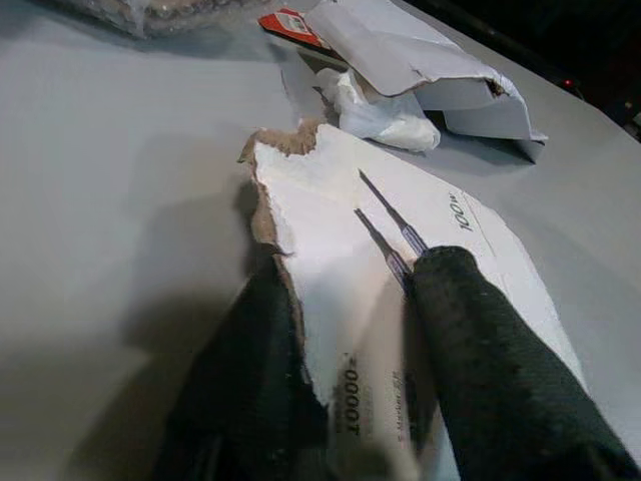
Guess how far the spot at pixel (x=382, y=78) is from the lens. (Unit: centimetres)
~18.7 cm
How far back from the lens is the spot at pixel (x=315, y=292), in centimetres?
~8.4 cm
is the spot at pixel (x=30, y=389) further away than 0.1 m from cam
No
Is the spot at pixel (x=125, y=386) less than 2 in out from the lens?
No
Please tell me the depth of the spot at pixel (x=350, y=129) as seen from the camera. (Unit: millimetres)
~201 mm
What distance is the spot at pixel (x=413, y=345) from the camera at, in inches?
~3.6 in
